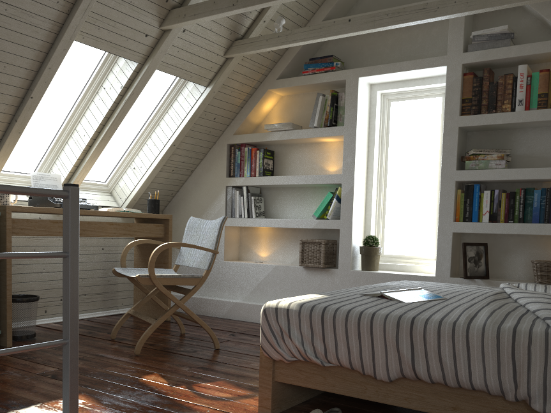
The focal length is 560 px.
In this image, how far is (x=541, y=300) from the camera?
1934 mm

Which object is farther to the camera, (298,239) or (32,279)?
(298,239)

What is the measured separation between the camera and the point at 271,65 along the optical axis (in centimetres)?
433

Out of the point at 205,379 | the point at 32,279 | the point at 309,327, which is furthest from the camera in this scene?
the point at 32,279

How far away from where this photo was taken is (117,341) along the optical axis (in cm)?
337

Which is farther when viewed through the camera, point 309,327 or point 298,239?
point 298,239

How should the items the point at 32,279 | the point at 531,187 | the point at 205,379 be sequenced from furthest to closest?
1. the point at 32,279
2. the point at 531,187
3. the point at 205,379

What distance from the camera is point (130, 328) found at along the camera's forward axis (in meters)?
3.84

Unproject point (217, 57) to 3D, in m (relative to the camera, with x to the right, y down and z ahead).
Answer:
(-0.39, -0.99, 3.92)

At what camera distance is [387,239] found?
417 centimetres

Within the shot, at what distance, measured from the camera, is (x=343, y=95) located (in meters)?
4.06

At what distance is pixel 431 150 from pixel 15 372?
2980 millimetres

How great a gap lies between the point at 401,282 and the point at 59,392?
179 cm

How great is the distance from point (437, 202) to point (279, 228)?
1.24 metres

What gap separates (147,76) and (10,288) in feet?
5.00

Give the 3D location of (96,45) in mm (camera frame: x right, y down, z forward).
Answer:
(-1000, -894, 3271)

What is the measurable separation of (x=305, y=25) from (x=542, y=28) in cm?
157

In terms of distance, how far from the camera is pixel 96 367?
273cm

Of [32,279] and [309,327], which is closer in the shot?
[309,327]

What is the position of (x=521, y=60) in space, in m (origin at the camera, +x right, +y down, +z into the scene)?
(1.47, -0.86, 3.48)

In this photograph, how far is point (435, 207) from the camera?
3.99 metres

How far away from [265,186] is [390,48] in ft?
4.46

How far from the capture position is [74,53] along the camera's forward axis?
11.6ft
